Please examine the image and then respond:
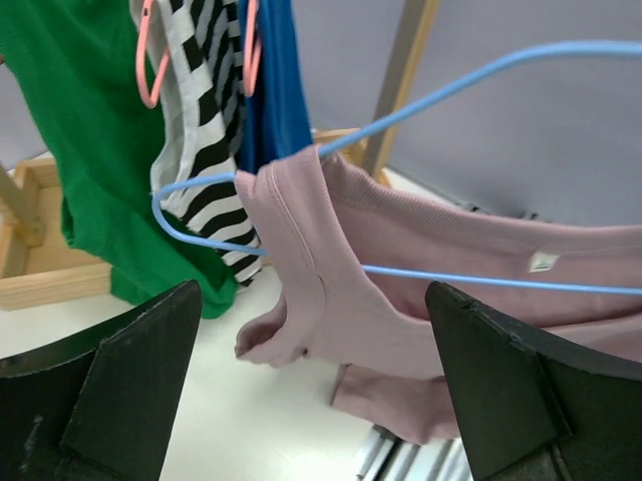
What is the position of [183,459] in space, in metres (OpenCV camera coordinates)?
(-0.153, 0.236, 0.424)

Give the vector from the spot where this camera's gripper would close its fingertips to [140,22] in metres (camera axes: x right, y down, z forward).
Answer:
(-0.109, -0.155, 0.086)

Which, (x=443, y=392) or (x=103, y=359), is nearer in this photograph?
(x=103, y=359)

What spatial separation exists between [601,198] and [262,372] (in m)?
0.585

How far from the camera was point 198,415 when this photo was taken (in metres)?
0.453

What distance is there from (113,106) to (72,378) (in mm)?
320

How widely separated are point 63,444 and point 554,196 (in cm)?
74.7

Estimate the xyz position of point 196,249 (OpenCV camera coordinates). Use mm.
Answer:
(-135, 5, 417)

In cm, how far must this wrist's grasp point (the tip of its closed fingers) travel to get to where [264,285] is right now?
42.9

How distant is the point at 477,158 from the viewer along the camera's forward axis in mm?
704

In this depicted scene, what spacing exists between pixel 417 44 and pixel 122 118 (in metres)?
0.336

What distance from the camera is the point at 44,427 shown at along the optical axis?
0.066 meters

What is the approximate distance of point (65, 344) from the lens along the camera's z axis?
3.50 inches

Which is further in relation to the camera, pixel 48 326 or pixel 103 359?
pixel 48 326

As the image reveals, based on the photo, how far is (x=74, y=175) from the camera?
0.288 metres

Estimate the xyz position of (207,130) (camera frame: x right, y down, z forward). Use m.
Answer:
(-0.095, -0.094, 0.322)

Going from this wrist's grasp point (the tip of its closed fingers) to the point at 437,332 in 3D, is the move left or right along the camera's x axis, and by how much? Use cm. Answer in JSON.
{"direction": "right", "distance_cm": 4.5}

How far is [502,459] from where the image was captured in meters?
0.095

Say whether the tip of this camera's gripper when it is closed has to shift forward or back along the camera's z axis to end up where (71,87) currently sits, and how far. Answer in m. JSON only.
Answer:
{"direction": "forward", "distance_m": 0.118}

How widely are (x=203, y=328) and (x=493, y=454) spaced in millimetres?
469

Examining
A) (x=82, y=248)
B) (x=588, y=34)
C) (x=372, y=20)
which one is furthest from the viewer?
(x=372, y=20)

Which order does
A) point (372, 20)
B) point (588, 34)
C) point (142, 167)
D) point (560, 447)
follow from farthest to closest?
point (372, 20)
point (588, 34)
point (142, 167)
point (560, 447)

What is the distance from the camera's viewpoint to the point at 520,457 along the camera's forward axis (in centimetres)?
8.7

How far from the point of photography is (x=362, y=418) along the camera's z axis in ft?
1.537

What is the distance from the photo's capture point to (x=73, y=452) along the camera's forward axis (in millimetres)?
74

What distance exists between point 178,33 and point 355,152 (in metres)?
0.508

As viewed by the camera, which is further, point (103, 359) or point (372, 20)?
point (372, 20)
